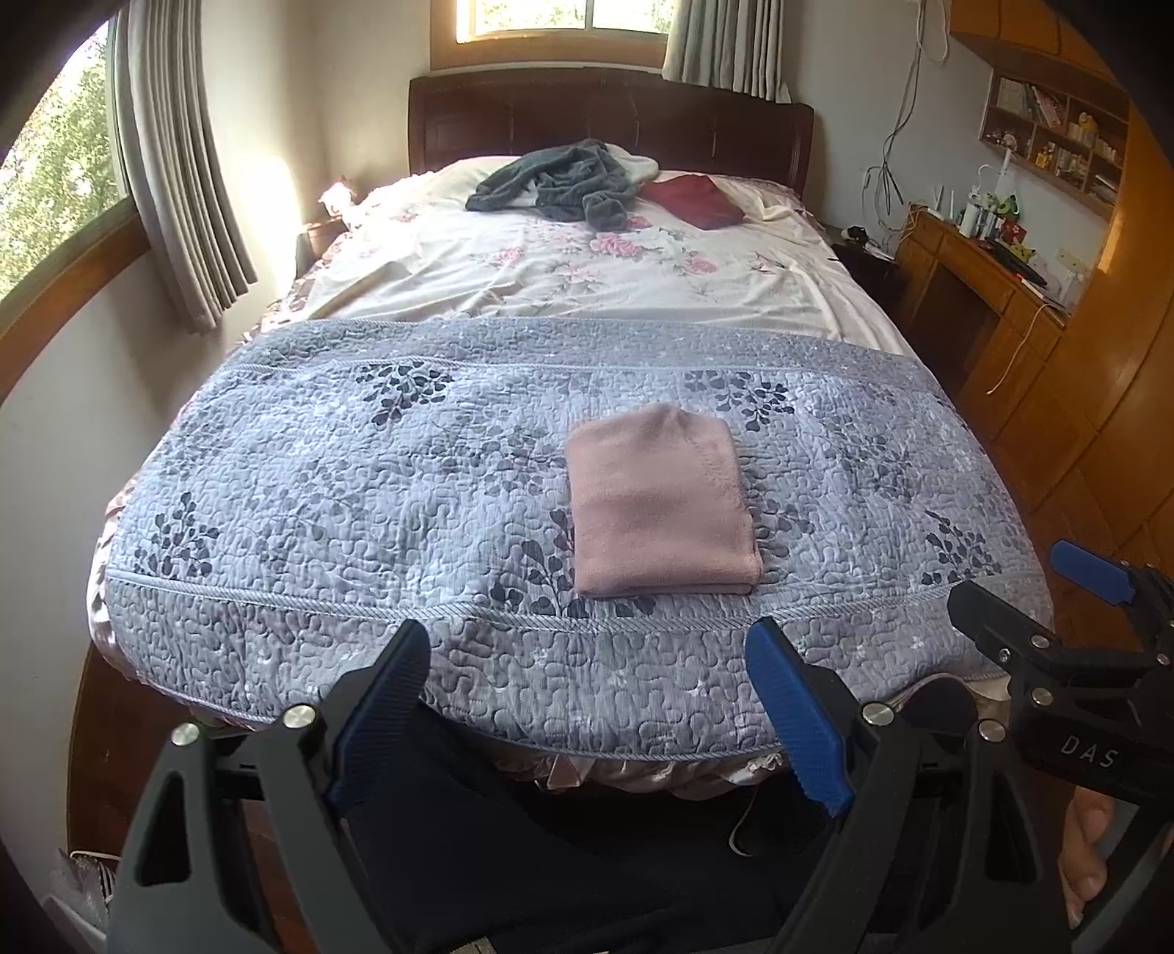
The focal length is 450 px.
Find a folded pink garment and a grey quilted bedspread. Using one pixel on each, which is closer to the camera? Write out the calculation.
Folded pink garment: pixel (663, 505), depth ≈ 52.6 cm
Grey quilted bedspread: pixel (331, 469), depth ≈ 58.3 cm
Comparison: 52.6 < 58.3
Answer: folded pink garment
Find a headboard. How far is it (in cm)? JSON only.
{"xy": [608, 117], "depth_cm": 139.8}
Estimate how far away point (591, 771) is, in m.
0.439
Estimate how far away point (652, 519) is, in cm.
51.7
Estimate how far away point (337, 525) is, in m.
0.513
